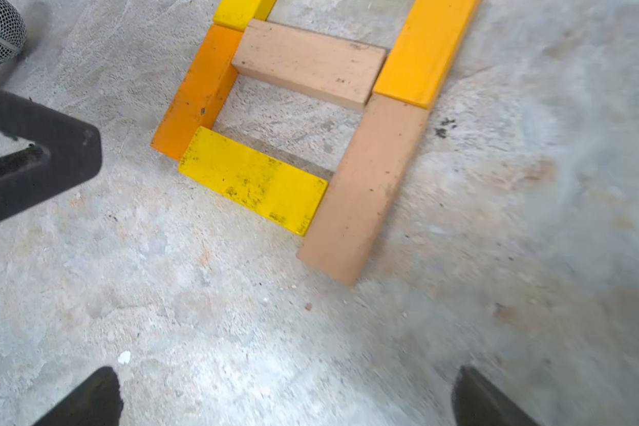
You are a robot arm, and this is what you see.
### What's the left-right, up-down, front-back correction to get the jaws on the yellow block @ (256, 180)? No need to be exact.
I'd say 16 mm left, 2 mm up and 115 mm forward.

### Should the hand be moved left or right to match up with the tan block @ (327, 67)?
Hmm, right.

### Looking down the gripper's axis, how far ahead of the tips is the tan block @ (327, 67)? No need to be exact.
Close to 143 mm.

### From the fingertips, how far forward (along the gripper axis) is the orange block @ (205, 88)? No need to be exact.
Something like 167 mm.

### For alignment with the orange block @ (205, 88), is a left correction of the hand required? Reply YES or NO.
YES

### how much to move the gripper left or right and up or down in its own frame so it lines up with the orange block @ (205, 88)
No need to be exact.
Aligning the claw with the orange block @ (205, 88) in gripper coordinates takes 52 mm left and 40 mm up.

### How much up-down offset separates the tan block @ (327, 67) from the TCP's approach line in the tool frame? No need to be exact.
56 mm up relative to the gripper axis.

